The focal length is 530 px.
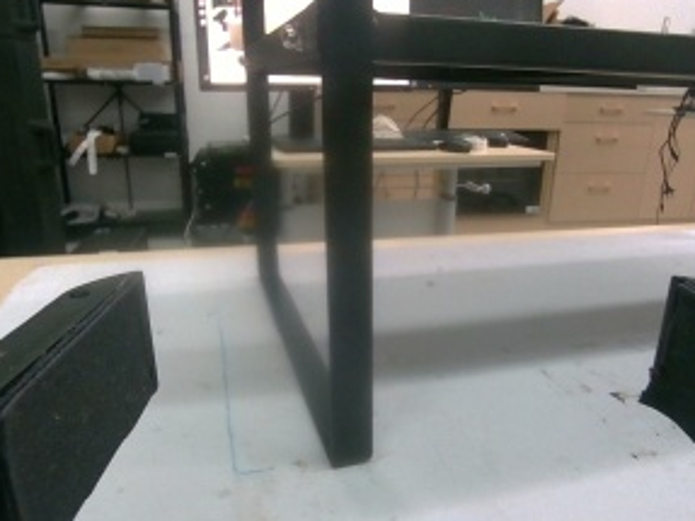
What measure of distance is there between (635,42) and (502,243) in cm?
28.3

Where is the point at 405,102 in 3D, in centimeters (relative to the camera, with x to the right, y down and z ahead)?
(26.2, -71.1, 236.5)

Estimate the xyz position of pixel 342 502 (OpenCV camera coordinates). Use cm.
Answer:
(-0.2, 7.9, 17.3)

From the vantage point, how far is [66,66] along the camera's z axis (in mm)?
2570

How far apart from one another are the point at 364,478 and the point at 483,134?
1633 millimetres

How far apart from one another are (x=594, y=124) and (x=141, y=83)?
231.7 centimetres

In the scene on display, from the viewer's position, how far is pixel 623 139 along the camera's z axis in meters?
2.616

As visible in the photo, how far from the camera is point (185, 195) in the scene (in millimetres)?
2800

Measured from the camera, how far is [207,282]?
1.198ft

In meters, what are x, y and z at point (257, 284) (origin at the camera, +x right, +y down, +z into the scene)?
(-0.062, 0.017, 0.362)

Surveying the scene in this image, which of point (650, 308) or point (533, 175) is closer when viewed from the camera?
point (650, 308)

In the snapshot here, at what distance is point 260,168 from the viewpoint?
35.6 cm

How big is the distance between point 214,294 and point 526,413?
0.207 metres

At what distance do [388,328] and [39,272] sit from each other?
0.840ft

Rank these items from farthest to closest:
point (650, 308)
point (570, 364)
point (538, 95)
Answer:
point (538, 95), point (650, 308), point (570, 364)

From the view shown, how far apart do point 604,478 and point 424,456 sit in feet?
0.206

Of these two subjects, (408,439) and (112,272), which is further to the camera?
(112,272)

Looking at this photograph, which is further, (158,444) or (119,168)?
(119,168)

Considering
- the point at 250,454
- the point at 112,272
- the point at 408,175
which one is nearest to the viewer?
the point at 250,454

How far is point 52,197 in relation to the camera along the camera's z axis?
84.51 inches

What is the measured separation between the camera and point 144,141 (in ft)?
8.797

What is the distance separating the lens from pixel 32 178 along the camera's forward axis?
2021mm

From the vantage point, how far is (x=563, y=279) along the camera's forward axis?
1.242 ft
